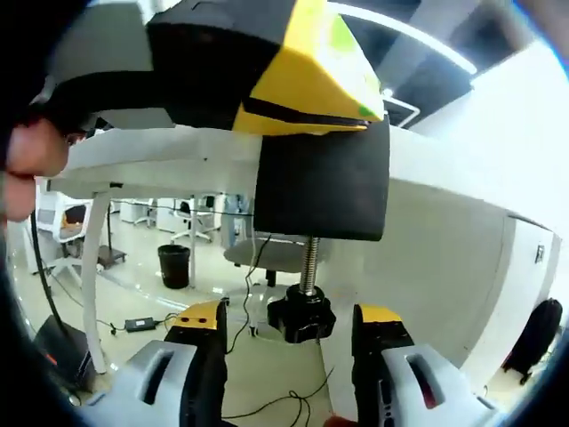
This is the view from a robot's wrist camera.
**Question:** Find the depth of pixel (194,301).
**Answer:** 103.8 centimeters or so.

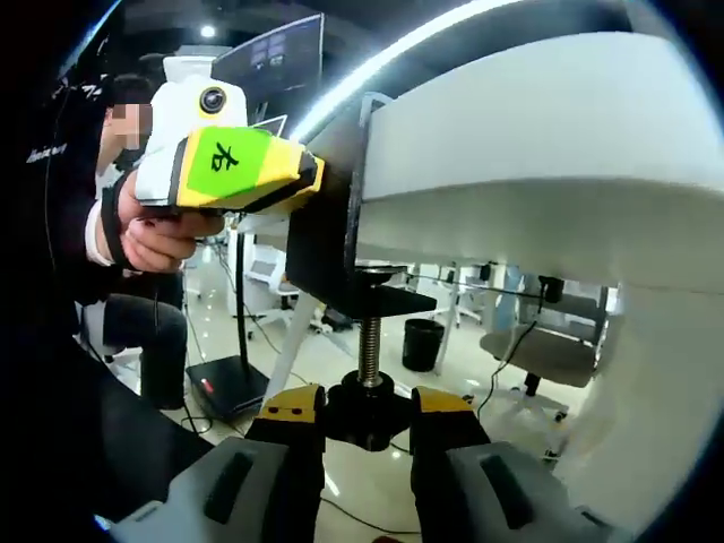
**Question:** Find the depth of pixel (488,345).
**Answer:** 82.9 centimeters or so.

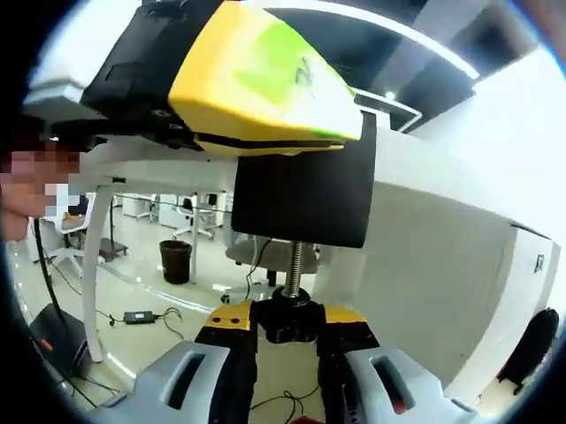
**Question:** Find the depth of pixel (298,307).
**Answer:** 8.7 centimeters or so.

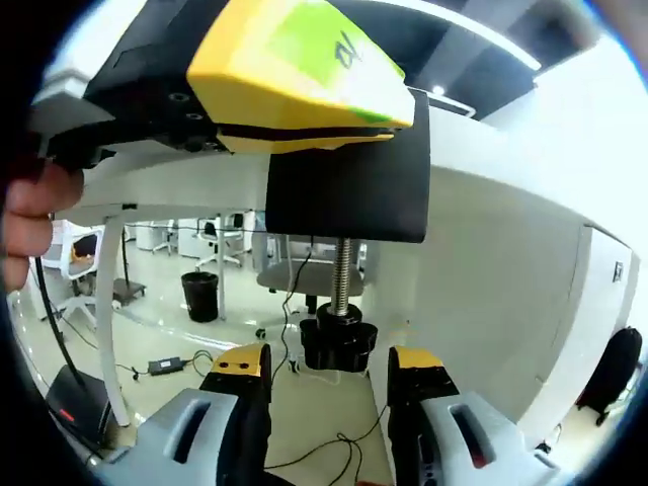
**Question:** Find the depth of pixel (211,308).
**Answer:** 120.6 centimeters or so.

